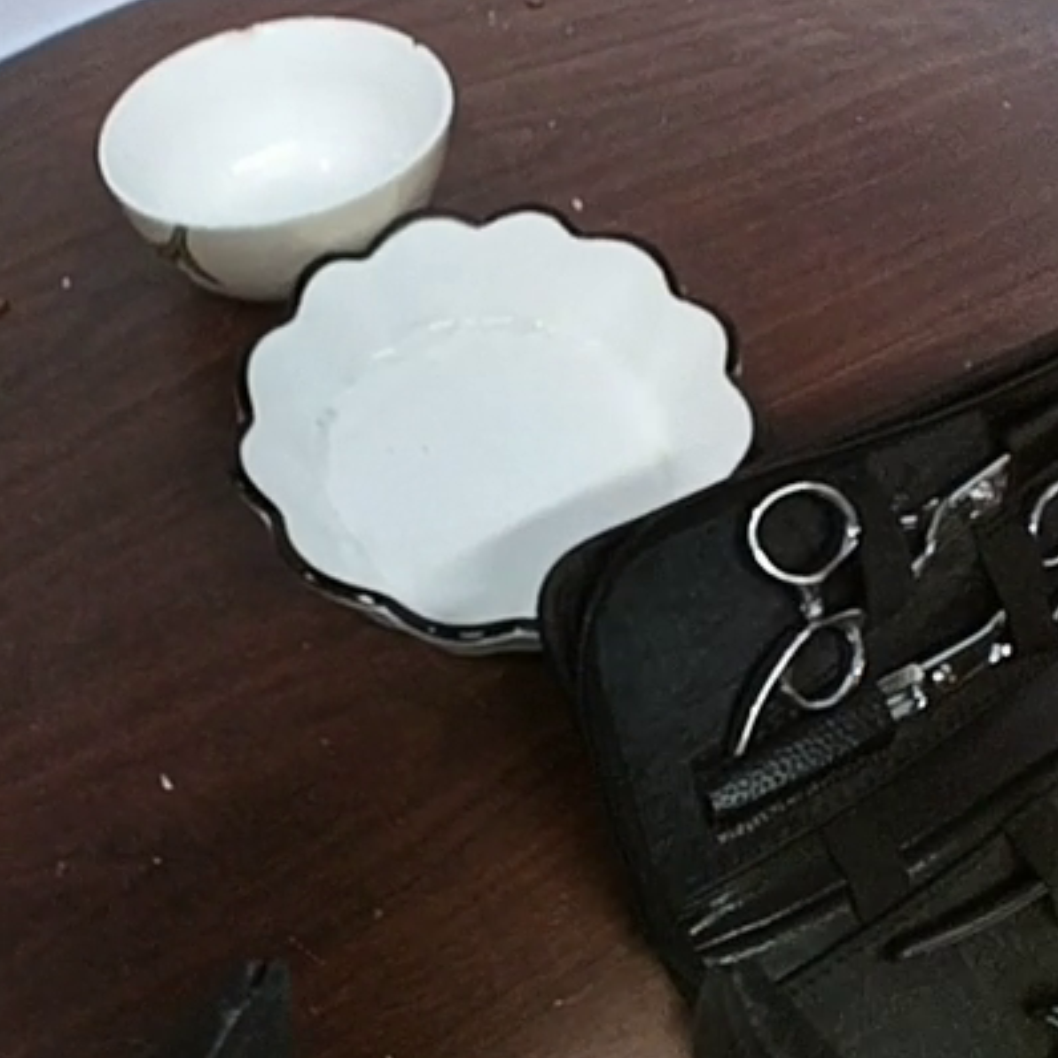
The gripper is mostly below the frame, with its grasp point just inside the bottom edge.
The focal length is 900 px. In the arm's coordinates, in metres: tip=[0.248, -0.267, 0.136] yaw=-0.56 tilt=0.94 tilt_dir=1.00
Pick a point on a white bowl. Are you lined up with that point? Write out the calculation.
White bowl: pixel (269, 144)
Spot straight below the gripper: (484, 1007)
Offset right in the image ≈ -0.084 m
Offset up in the image ≈ 0.280 m
Image right, in the arm's axes = (cos(yaw), sin(yaw)) = (cos(-0.56), sin(-0.56)) = (0.847, -0.531)
Image up, in the arm's axes = (-sin(yaw), cos(yaw)) = (0.531, 0.847)
Move = offset right * image right + offset up * image up = -0.084 * (0.847, -0.531) + 0.280 * (0.531, 0.847) = (0.078, 0.282) m
New position = tip + move = (0.248, -0.267) + (0.078, 0.282) = (0.326, 0.015) m
Length of the move = sqrt(0.078^2 + 0.282^2) = 0.293 m
Lined up (within 0.02 m)? 0.293 >= 0.02, so no
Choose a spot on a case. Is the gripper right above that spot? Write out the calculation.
Case: pixel (984, 875)
Spot straight below the gripper: (484, 1007)
Offset right in the image ≈ 0.134 m
Offset up in the image ≈ 0.025 m
Image right, in the arm's axes = (cos(yaw), sin(yaw)) = (cos(-0.56), sin(-0.56)) = (0.847, -0.531)
Image up, in the arm's axes = (-sin(yaw), cos(yaw)) = (0.531, 0.847)
Move = offset right * image right + offset up * image up = 0.134 * (0.847, -0.531) + 0.025 * (0.531, 0.847) = (0.127, -0.050) m
New position = tip + move = (0.248, -0.267) + (0.127, -0.050) = (0.375, -0.317) m
Length of the move = sqrt(0.127^2 + (-0.050)^2) = 0.136 m
Lined up (within 0.02 m)? 0.136 >= 0.02, so no
